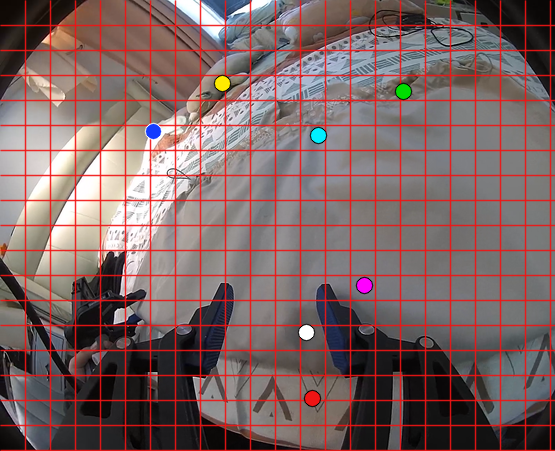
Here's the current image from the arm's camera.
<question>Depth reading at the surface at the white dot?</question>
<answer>145 millimeters</answer>
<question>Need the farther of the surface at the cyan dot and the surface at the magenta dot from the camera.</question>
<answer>the surface at the cyan dot</answer>
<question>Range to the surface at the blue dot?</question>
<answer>1037 millimeters</answer>
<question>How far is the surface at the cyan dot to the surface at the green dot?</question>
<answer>132 millimeters</answer>
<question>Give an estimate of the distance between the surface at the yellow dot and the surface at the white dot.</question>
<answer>1125 millimeters</answer>
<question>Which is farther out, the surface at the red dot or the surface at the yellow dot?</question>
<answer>the surface at the yellow dot</answer>
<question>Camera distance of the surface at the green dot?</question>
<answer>195 millimeters</answer>
